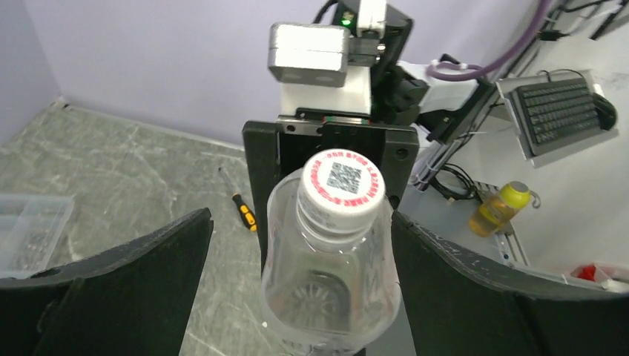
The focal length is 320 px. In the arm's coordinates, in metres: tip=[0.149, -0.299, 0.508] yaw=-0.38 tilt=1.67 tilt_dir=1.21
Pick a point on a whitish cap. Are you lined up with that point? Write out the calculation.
Whitish cap: at (342, 186)
Spot straight below the gripper: (300, 217)
Gap right in the picture ≈ 0.007 m
Gap up in the picture ≈ -0.018 m, ignoring height (the point only appears above the landing spot because of the viewpoint)
Picture right, in the arm's axes = (cos(yaw), sin(yaw)) = (cos(-0.38), sin(-0.38)) = (0.929, -0.371)
Picture up, in the arm's axes = (-sin(yaw), cos(yaw)) = (0.371, 0.929)
Move = gap right × picture right + gap up × picture up = 0.007 × (0.929, -0.371) + (-0.018) × (0.371, 0.929) = (0.000, -0.019) m
New position = tip + move = (0.149, -0.299) + (0.000, -0.019) = (0.149, -0.318) m
Distance to move = √(0.000² + (-0.019)²) = 0.019 m
Lined up (within 0.02 m)? 0.019 < 0.02, so yes
